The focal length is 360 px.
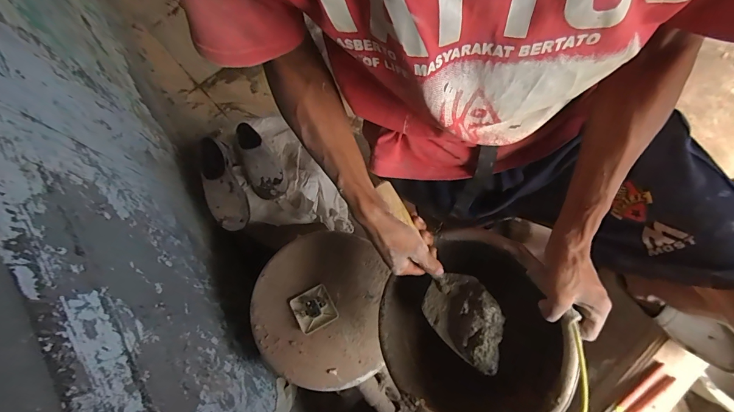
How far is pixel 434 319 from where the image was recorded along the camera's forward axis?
0.503 metres

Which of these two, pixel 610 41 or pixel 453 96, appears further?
pixel 453 96

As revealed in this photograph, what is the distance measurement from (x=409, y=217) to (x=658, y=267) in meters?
0.318

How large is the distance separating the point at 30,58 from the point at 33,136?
0.259 m

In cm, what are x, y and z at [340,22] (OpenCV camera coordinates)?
(-1.8, -13.4, 27.3)

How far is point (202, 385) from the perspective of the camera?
65.1 cm

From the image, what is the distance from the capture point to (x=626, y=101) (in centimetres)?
36.1

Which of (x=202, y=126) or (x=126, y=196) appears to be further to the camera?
(x=202, y=126)

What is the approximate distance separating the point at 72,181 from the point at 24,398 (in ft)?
1.306

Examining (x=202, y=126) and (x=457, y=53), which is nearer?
(x=457, y=53)

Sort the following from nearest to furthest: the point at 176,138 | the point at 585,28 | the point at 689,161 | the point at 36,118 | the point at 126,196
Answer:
the point at 585,28
the point at 689,161
the point at 36,118
the point at 126,196
the point at 176,138

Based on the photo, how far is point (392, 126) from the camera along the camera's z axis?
1.460ft

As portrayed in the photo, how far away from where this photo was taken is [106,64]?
1.195 meters

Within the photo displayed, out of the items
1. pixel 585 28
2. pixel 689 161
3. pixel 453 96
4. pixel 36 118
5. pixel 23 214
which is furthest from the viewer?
pixel 36 118

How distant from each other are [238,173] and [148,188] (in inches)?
8.69

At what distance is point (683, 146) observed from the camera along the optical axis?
0.392 m

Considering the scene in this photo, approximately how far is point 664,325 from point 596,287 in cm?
43.1

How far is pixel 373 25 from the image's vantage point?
0.266 meters

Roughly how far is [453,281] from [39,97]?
81.7 cm

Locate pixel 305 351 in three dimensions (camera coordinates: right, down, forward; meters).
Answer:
(-0.125, 0.303, 0.751)

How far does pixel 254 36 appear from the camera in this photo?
337mm

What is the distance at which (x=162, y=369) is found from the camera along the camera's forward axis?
58.3cm

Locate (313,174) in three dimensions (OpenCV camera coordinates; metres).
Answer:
(-0.152, -0.089, 1.073)
